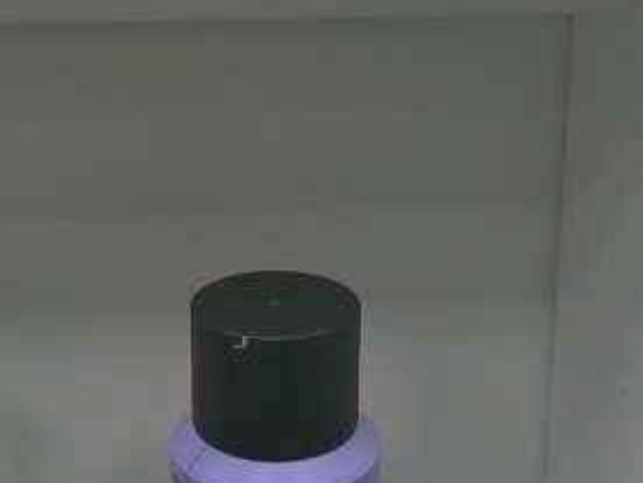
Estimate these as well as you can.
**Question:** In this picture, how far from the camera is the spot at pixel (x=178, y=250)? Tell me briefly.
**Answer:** Looks like 26.9 cm.

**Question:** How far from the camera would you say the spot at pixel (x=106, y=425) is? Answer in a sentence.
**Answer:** I'd estimate 27.2 cm.

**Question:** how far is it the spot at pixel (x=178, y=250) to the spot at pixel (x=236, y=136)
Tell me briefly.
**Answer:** Around 3.7 cm, point to point.

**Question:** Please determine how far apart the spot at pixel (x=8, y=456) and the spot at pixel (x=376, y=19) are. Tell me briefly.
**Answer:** About 16.8 cm apart.

